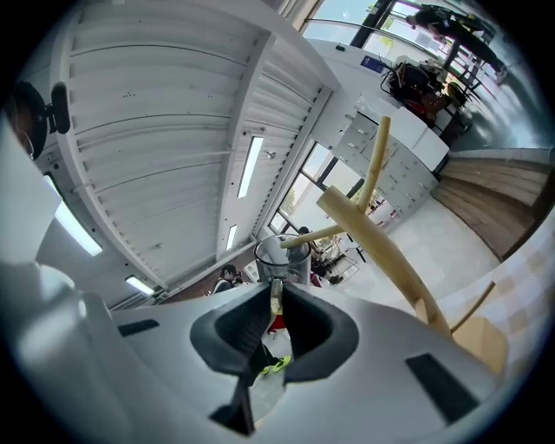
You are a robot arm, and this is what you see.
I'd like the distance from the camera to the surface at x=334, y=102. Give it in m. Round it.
2.1
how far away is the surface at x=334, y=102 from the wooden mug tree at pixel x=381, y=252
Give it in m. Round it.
3.5
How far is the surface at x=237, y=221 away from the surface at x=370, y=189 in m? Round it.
4.0
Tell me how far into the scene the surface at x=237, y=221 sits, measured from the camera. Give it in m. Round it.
3.9
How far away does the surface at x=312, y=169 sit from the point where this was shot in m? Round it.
3.4
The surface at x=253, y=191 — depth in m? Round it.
3.4
